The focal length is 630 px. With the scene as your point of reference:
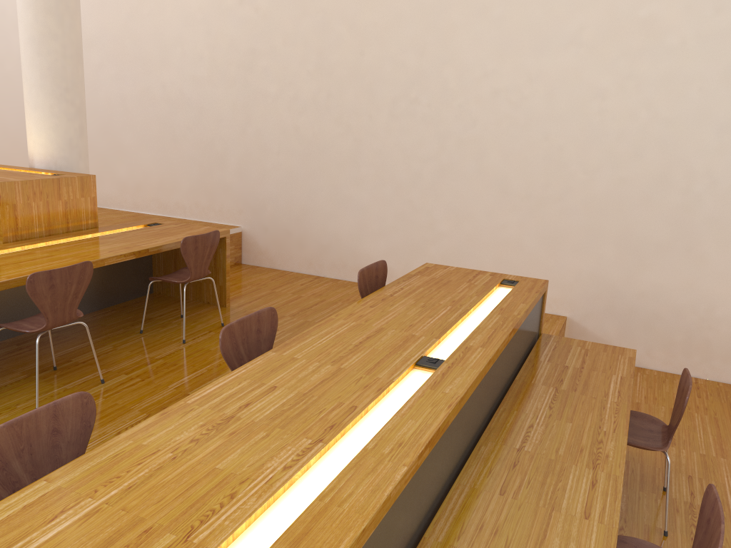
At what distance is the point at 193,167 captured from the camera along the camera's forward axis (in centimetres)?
636

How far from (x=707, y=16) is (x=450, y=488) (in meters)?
3.88

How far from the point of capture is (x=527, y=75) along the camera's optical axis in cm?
488

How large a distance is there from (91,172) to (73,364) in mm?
3886

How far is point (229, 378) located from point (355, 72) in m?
3.94

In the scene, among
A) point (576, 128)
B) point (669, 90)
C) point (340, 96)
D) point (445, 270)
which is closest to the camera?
point (445, 270)

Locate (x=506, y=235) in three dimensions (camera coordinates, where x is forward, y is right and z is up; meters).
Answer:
(5.19, 1.16, 0.31)

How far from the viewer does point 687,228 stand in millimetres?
4633

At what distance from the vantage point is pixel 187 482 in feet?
4.99

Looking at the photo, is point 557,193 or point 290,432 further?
point 557,193

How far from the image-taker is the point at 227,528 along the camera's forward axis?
4.47ft

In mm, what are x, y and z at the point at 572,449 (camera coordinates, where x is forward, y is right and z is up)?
(2403, 787, -668)

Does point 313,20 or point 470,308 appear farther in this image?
point 313,20

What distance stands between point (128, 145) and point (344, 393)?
18.0ft

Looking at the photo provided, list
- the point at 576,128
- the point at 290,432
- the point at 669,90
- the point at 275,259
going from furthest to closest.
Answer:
1. the point at 275,259
2. the point at 576,128
3. the point at 669,90
4. the point at 290,432

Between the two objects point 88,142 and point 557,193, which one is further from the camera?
point 88,142

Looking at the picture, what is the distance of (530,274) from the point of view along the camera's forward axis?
517cm

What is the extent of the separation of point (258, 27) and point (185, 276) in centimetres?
269

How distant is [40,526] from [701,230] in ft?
15.1

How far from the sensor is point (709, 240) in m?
4.59

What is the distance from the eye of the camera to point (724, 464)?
3.55 metres

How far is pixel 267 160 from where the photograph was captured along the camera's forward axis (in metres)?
5.99

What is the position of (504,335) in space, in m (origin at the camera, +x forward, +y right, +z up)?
(2.70, 0.59, -0.26)
